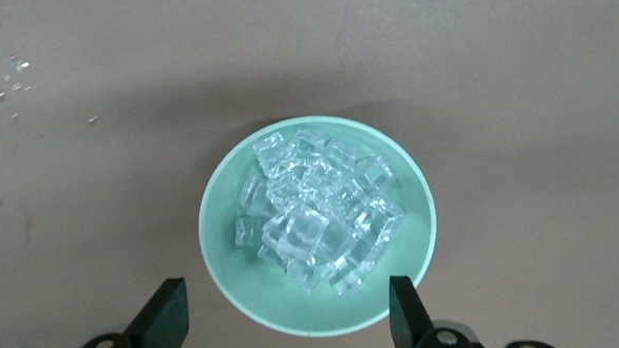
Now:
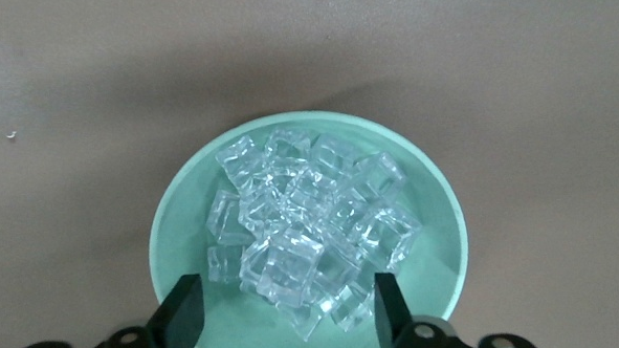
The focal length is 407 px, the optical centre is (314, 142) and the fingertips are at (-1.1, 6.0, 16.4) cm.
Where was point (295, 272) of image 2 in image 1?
[306, 235]
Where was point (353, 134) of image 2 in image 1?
[357, 139]
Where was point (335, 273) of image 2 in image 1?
[335, 245]
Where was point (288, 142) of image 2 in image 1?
[307, 140]
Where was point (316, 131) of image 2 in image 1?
[329, 134]
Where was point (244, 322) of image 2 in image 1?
[260, 280]
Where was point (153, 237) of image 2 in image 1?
[203, 204]
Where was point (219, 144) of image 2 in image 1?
[256, 137]
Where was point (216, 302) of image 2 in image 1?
[239, 263]
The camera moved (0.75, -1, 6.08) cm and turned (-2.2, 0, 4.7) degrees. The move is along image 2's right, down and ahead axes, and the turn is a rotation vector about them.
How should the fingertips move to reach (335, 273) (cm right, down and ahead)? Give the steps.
In image 1: (335, 245)
Lens distortion: small
Without the rotation = (335, 245) rotated by (2.2, 0, -4.7) degrees = (342, 227)
Shift in y = 227 − 273 = -46 px
Pixels from centre = 227 − 142 = 85 px
Depth = (focal length × move down − pixels from centre × move ahead) / shift = (407 × (-1) − 85 × 6.08) / (-46) = (-407 − 516.8) / (-46) = -923.8 / (-46) = 20.1 cm
Right of the camera = (x − centre x) × depth / focal length = (335 − 314) × 20.1 / 407 = 1.0 cm
Down from the camera = (y − centre y) × depth / focal length = (273 − 142) × 20.1 / 407 = 6.5 cm
From the fingertips = (right, down, depth) − fingertips = (1.0, 6.5, 20.1) − (-1.1, 6.0, 16.4) = (2.1, 0.5, 3.7) cm
Is that point where the fingertips would close? no
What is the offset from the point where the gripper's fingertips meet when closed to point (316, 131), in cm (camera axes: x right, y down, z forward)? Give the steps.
In image 1: (329, 134)
Lens distortion: small
Without the rotation = (329, 134) rotated by (2.2, 0, -4.7) degrees = (328, 117)
Shift in y = 117 − 131 = -14 px
Pixels from centre = 117 − 142 = -25 px
Depth = (focal length × move down − pixels from centre × move ahead) / shift = (407 × (-1) − (-25) × 6.08) / (-14) = (-407 − (-152)) / (-14) = -255 / (-14) = 18.2 cm
Right of the camera = (x − centre x) × depth / focal length = (316 − 314) × 18.2 / 407 = 0.1 cm
Down from the camera = (y − centre y) × depth / focal length = (131 − 142) × 18.2 / 407 = -0.5 cm
From the fingertips = (right, down, depth) − fingertips = (0.1, -0.5, 18.2) − (-1.1, 6.0, 16.4) = (1.2, -6.5, 1.8) cm
Is that point where the fingertips would close? no
